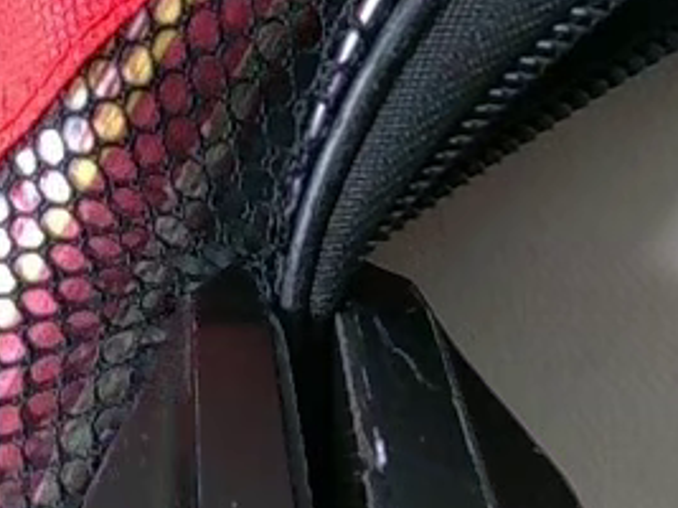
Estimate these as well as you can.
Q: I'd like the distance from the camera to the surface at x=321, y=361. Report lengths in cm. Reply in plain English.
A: It's 8.4 cm away.
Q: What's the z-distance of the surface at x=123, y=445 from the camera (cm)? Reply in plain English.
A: Roughly 7.2 cm.
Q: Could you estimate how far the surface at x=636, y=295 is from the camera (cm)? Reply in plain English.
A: 10.7 cm or so.
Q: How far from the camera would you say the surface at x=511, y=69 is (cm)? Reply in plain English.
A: That's 7.6 cm.
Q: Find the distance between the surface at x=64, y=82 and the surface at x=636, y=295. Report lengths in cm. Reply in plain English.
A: About 6.2 cm, straight-line.
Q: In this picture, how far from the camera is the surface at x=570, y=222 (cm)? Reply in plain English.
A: Roughly 11.0 cm from the viewpoint.
